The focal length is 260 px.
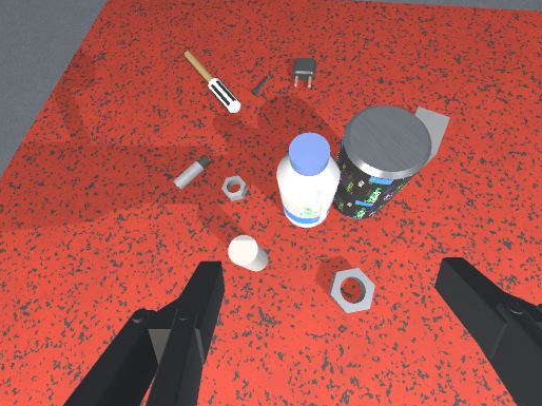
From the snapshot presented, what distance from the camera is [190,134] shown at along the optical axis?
358mm

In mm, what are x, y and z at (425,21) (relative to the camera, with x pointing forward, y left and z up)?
(378, -239, 280)

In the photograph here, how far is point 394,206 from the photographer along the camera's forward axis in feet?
0.97

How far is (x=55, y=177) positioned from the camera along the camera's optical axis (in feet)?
1.18

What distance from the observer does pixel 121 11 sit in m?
0.46

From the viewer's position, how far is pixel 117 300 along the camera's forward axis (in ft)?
0.98

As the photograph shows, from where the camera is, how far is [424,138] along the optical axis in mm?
187

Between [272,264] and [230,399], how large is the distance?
130mm

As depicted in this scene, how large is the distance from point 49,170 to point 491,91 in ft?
1.98

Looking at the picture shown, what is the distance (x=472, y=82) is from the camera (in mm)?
336

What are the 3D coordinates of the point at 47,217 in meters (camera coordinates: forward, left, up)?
(0.341, 0.277, -0.018)

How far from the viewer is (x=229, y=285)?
0.29 meters
